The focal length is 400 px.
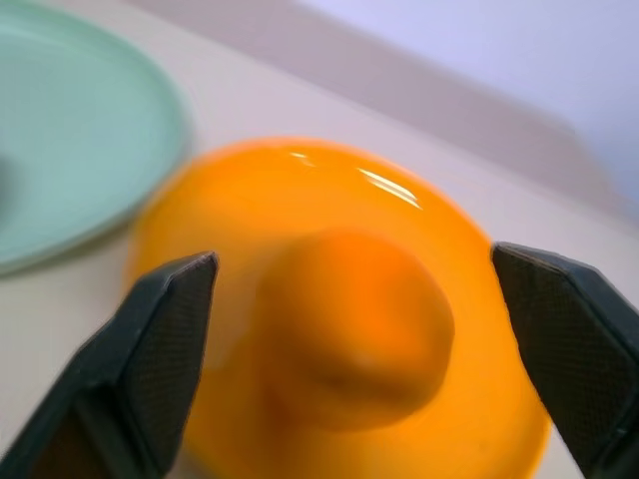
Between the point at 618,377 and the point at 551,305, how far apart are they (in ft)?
0.058

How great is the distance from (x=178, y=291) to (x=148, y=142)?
16.4 centimetres

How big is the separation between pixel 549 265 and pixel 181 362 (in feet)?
0.246

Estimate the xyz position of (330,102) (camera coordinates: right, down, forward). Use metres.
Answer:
(0.014, -0.117, 0.337)

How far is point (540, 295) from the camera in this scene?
80 millimetres

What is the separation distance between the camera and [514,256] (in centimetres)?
9.0

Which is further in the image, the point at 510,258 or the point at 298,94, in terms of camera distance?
the point at 298,94

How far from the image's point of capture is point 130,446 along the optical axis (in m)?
0.061

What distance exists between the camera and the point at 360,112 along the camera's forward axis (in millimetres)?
342

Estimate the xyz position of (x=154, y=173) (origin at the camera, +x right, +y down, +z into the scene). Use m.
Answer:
(-0.079, -0.033, 0.195)

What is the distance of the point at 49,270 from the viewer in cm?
14.8

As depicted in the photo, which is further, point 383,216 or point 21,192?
point 383,216

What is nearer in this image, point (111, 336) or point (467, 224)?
point (111, 336)

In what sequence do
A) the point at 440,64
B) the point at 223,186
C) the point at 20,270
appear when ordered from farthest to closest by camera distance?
the point at 440,64 → the point at 223,186 → the point at 20,270

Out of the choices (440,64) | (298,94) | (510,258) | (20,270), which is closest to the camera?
(510,258)

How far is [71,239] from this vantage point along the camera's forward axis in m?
0.151

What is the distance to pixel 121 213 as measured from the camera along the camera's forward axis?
6.66 inches

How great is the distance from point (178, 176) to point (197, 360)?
0.137m

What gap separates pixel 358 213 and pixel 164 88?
141 mm

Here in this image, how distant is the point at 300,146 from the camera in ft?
0.777

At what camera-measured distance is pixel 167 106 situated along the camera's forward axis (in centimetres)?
23.2

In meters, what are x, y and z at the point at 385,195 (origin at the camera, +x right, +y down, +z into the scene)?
(0.046, -0.028, 0.254)
